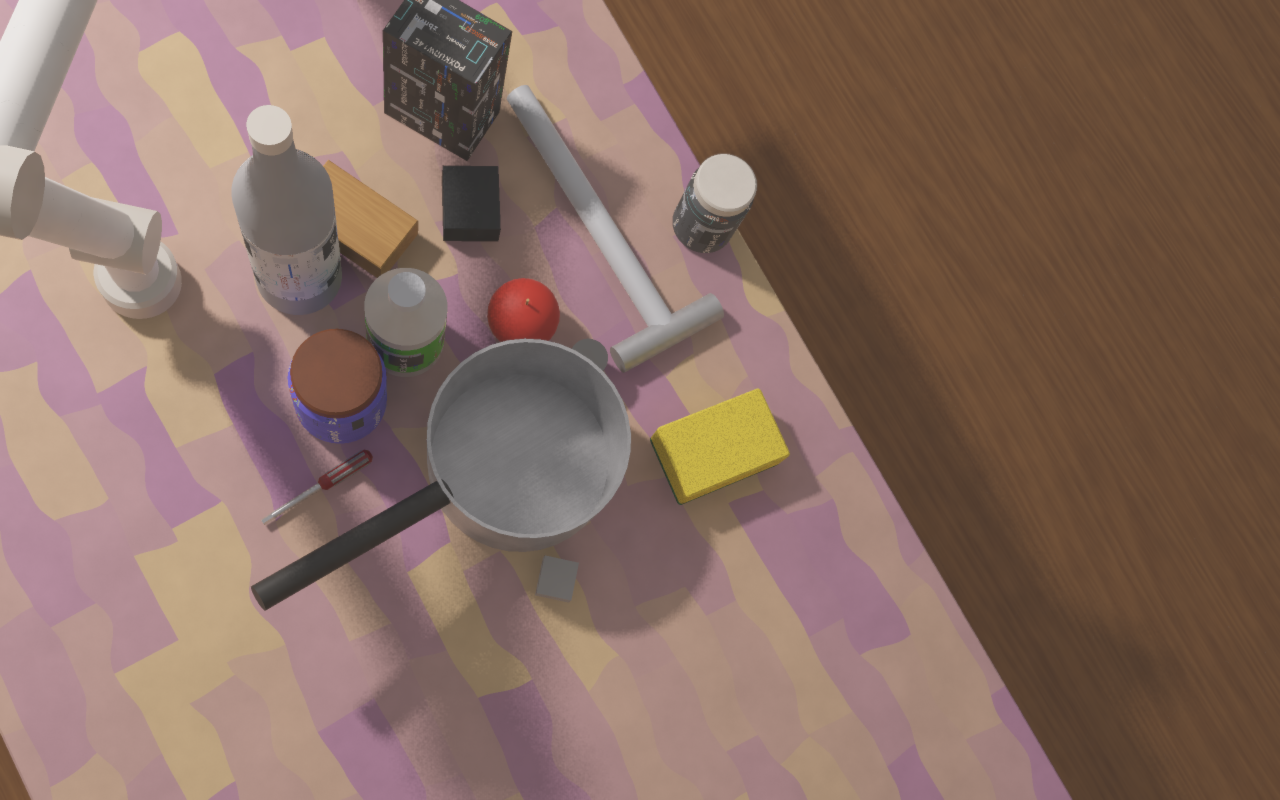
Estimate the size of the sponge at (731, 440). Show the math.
Real size ~ 11.1 cm
Endpoints: (662, 469), (775, 422)
Size in the image = sqrt((775 - 662)**2 + (469 - 422)**2) = 122 px
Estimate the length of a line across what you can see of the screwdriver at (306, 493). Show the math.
Real size ~ 10.7 cm
Endpoints: (262, 522), (370, 453)
Size in the image = sqrt((370 - 262)**2 + (522 - 453)**2) = 128 px
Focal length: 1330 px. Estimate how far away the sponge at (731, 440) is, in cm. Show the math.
Depth = focal length * real size / size in the image = 1330 * 11.1 / 122 = 121.0 cm
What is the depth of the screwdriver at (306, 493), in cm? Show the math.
Depth = focal length * real size / size in the image = 1330 * 10.7 / 128 = 111.2 cm
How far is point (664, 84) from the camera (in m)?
2.098
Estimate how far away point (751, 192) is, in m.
1.191
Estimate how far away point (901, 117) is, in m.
2.158
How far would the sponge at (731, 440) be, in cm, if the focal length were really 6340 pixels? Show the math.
Depth = focal length * real size / size in the image = 6340 * 11.1 / 122 = 576.8 cm
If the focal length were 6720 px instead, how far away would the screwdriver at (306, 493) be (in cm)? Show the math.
Depth = focal length * real size / size in the image = 6720 * 10.7 / 128 = 561.8 cm
